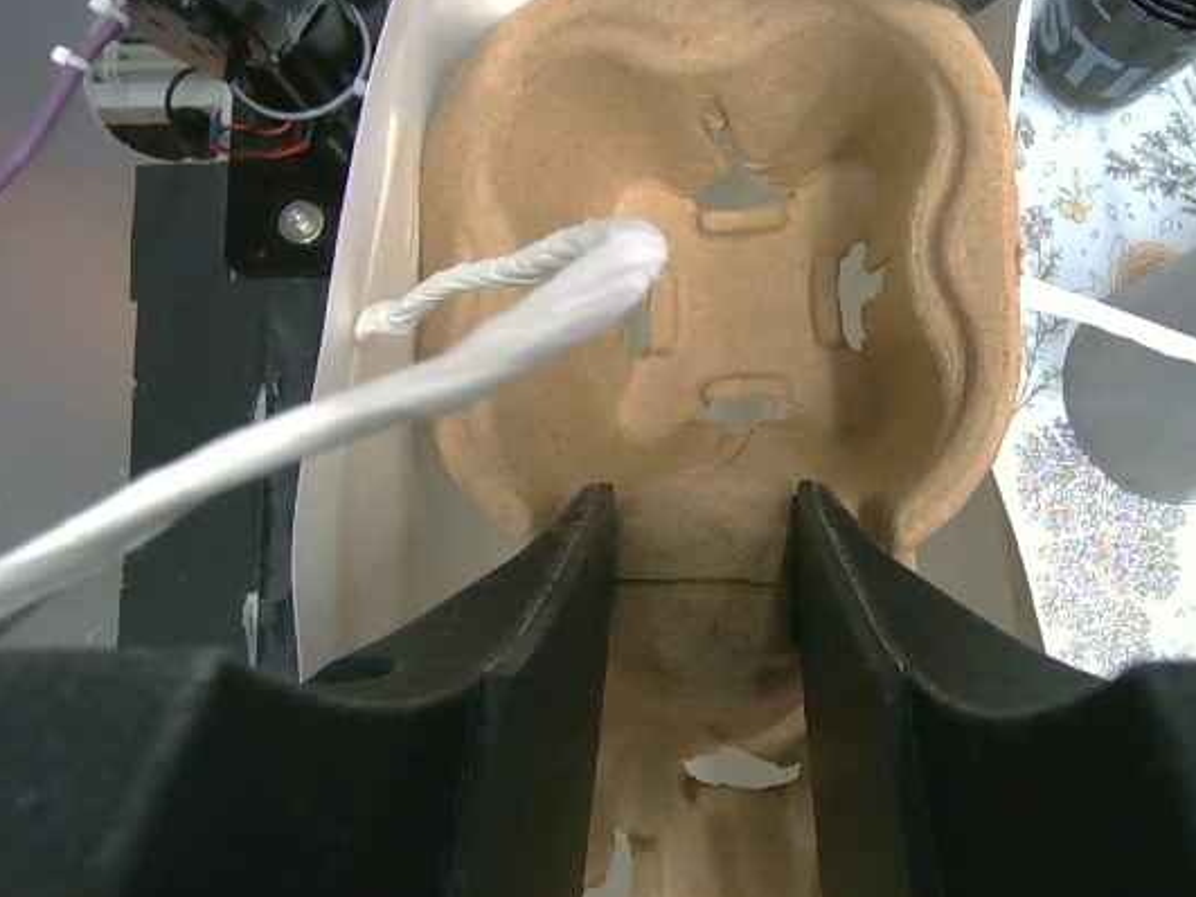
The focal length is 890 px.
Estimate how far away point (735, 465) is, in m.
0.16
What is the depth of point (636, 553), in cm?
14.7
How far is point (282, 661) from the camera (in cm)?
37.1
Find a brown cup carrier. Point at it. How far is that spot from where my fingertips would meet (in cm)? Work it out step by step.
Where the fingertips would meet: pixel (706, 507), depth ≈ 14.9 cm
Brown cup carrier: pixel (787, 111), depth ≈ 16.4 cm
Forward = object depth - fingertip depth = 16.4 - 14.9 = 1.5 cm
Right of the fingertips ≈ 1.5 cm
Down from the fingertips ≈ -7.1 cm
Straight-line distance = √(forward² + right² + down²) = √(1.5² + 1.5² + (-7.1)²) = 7.4 cm
